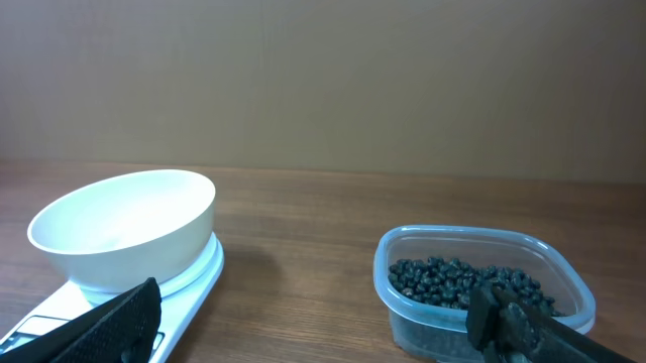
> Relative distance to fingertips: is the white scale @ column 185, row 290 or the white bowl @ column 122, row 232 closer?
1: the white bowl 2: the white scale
2
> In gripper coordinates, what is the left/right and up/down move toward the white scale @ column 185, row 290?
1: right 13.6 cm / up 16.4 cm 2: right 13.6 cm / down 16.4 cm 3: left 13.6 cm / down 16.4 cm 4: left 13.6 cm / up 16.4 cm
3
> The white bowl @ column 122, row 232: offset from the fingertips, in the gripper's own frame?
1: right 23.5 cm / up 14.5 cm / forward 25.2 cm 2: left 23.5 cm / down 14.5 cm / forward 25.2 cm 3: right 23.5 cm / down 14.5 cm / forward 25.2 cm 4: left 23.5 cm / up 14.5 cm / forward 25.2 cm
2
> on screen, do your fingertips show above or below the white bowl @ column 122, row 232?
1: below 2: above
1
